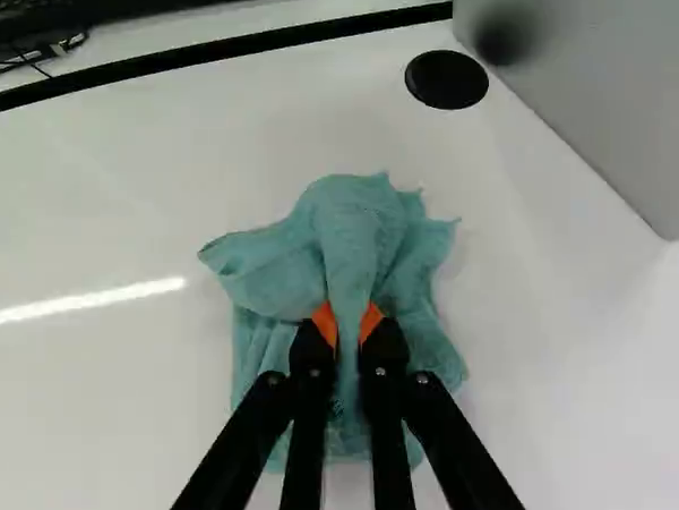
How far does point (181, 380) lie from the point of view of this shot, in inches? 8 inches.
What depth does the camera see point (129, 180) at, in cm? 26 centimeters.
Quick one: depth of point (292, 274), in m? 0.17 meters.
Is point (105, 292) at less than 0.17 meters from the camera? No.
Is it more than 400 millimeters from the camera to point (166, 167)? No.
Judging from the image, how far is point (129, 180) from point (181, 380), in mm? 192 millimeters.
